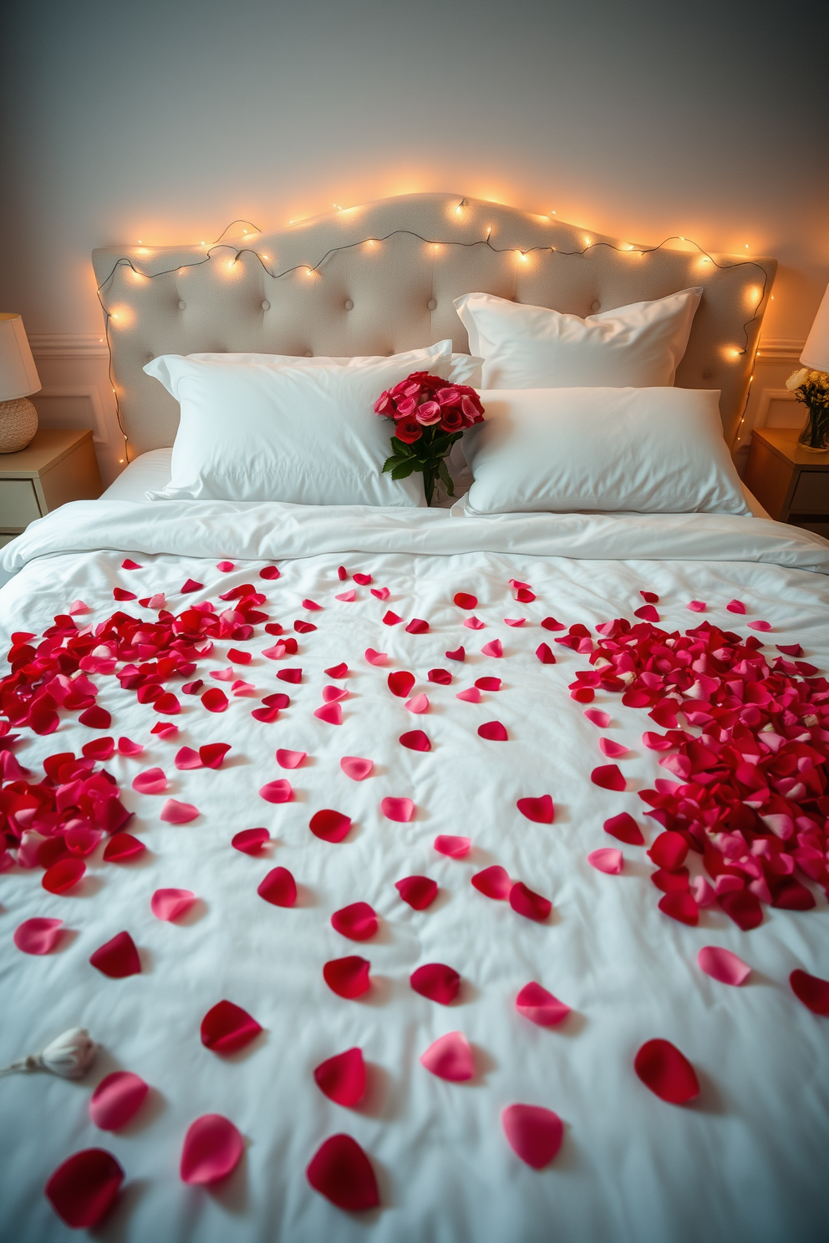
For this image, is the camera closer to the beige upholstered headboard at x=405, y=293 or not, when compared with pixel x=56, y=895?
No.
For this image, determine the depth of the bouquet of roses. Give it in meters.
1.73 m.
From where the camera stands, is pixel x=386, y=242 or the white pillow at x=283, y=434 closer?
The white pillow at x=283, y=434.
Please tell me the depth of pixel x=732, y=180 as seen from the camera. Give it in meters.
2.11 m.
